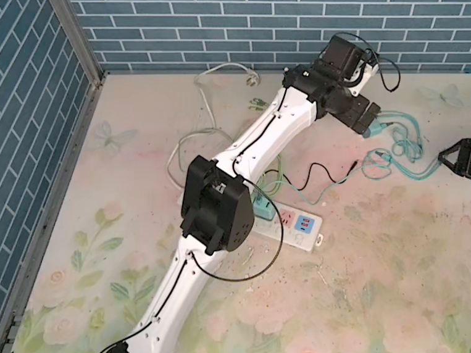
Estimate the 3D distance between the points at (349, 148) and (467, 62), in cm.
46.0
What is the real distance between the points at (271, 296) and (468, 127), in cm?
63.4
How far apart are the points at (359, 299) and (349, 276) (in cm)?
4.7
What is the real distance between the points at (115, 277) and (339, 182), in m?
0.494
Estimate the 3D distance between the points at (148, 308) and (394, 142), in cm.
66.3
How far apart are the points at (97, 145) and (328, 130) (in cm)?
55.8
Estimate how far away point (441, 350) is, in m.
0.804
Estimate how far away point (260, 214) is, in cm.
91.4
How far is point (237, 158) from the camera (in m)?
0.632
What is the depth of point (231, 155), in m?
0.636
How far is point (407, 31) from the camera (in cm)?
117.9
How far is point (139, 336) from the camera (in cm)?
65.4
